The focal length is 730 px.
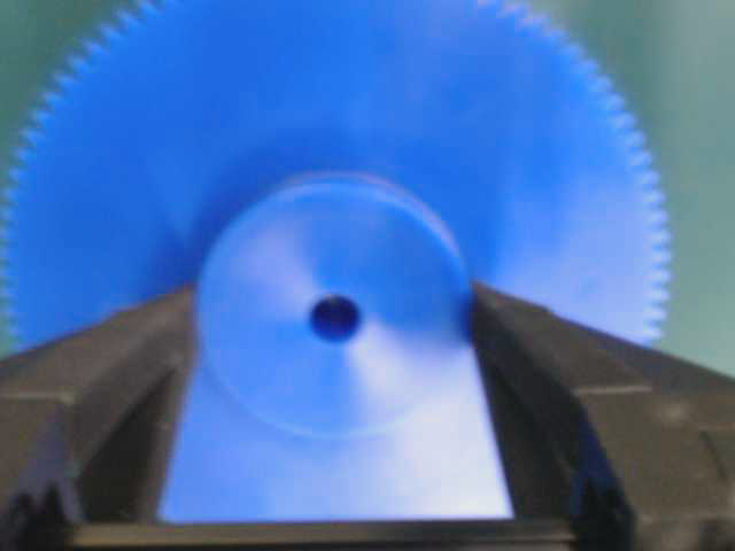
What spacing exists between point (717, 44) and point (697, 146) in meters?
0.032

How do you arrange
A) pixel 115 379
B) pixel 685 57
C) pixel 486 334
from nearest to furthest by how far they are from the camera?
pixel 115 379 → pixel 486 334 → pixel 685 57

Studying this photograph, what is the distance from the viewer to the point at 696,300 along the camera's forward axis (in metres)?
0.253

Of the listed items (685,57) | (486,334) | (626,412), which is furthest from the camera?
(685,57)

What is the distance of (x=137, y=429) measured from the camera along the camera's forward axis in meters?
0.135

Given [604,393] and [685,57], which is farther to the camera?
[685,57]

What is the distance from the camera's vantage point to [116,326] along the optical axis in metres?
0.132

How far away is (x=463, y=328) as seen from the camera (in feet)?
0.532

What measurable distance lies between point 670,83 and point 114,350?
0.195 metres

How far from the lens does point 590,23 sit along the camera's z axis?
0.230 metres

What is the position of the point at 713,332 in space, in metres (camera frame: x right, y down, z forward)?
(0.126, 0.022, 0.256)

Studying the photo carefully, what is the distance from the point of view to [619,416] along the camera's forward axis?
91mm

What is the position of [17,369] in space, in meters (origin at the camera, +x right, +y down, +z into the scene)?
(-0.051, 0.015, 0.110)

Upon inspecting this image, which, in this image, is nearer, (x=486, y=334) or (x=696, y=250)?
(x=486, y=334)

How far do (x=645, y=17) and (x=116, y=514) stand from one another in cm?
20.8

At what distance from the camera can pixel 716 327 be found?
0.256 meters

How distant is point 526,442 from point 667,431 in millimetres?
44

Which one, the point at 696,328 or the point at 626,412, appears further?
the point at 696,328

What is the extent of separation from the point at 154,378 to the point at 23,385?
3.7 centimetres

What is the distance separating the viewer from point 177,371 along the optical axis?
149 mm

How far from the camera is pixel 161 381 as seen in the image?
14.2 cm

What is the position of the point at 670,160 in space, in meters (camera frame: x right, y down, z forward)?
(0.104, -0.036, 0.240)
